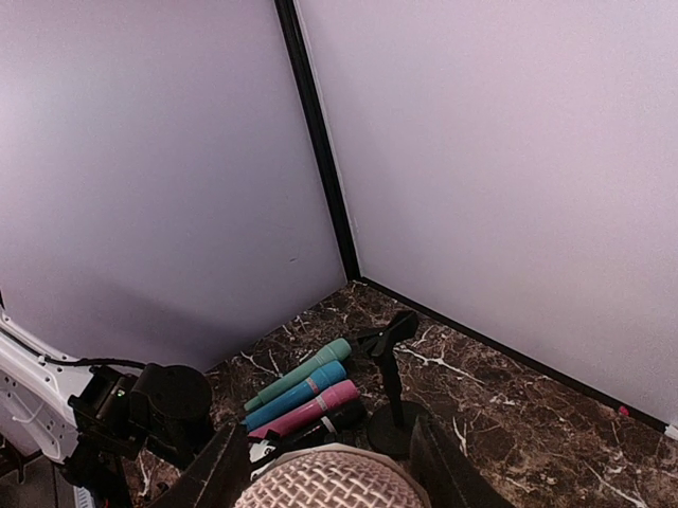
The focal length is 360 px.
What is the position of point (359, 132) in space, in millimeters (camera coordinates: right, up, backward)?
(63, 252, -720)

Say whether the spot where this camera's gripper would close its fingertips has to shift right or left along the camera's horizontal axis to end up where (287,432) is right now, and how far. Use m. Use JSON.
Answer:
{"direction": "left", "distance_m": 0.071}

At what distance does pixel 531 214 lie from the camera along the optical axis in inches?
19.06

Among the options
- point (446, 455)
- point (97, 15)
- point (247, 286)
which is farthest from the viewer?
point (247, 286)

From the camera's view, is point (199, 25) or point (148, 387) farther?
point (199, 25)

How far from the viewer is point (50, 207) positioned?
1.747ft

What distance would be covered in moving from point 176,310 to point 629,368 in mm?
876

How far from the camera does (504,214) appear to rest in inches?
20.72

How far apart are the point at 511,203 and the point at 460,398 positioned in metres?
0.33

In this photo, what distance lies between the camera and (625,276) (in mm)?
385

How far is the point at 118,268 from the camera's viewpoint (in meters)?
0.65

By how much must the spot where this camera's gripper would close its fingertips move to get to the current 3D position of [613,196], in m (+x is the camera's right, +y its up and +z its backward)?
(0.363, 0.126, -0.268)

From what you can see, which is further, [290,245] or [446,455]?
[290,245]

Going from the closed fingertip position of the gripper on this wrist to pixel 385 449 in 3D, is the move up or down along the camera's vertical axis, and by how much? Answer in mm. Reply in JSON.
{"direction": "down", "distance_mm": 246}

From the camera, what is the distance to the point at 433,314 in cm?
76.0

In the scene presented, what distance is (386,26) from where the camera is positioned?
527 millimetres

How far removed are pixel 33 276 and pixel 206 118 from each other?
0.47 m

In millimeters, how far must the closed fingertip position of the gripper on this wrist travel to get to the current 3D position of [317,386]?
553

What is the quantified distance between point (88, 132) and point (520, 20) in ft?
2.35

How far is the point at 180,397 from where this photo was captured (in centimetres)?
27.6

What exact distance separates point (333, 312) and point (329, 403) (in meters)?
0.30

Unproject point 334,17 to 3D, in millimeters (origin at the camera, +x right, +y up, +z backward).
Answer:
(9, 462, -604)

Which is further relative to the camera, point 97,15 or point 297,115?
point 297,115

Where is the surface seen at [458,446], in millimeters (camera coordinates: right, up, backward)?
(198, -294, -481)

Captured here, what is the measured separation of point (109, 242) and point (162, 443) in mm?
469

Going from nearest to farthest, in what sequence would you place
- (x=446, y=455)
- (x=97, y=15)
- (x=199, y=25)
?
(x=446, y=455) < (x=97, y=15) < (x=199, y=25)

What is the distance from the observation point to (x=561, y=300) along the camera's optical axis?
494mm
